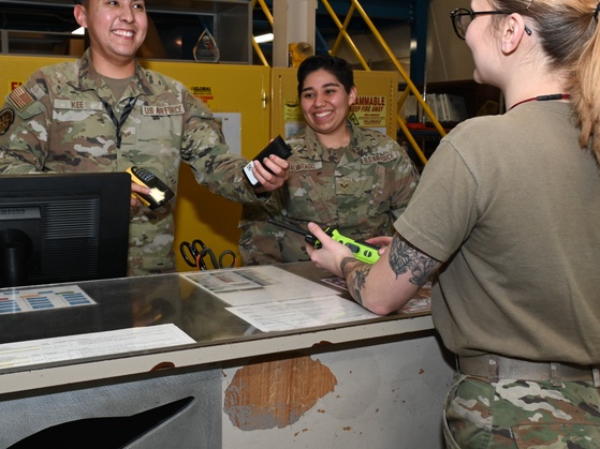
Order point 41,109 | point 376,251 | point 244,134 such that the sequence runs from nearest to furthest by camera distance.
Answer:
point 376,251, point 41,109, point 244,134

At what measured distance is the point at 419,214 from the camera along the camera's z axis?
43.8 inches

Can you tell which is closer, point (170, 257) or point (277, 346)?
point (277, 346)

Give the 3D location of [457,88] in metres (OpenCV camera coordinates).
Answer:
(1.68, -1.47, 7.29)

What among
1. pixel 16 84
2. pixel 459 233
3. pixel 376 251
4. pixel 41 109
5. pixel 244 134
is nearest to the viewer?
pixel 459 233

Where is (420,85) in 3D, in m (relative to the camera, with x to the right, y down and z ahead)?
(1.47, -1.73, 8.34)

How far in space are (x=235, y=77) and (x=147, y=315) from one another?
8.29ft

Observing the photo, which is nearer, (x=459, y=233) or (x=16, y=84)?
(x=459, y=233)

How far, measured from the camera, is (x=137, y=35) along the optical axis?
2.32 m

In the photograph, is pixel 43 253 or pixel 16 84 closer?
pixel 43 253

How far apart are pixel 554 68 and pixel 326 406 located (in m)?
0.82

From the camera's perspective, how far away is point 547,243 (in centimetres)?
111

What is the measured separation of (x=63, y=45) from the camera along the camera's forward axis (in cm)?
666

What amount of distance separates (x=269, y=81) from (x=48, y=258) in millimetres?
2493

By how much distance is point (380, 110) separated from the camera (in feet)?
13.6

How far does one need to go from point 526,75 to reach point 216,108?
8.64 ft

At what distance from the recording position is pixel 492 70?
125 cm

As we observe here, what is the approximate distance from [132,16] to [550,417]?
1.84 metres

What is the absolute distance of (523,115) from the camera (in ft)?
3.69

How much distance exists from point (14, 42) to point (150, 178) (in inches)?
272

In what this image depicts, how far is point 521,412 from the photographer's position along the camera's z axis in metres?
1.18

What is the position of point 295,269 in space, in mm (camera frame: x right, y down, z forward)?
(-15, 129, 1904)

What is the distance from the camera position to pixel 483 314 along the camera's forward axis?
1.21 metres
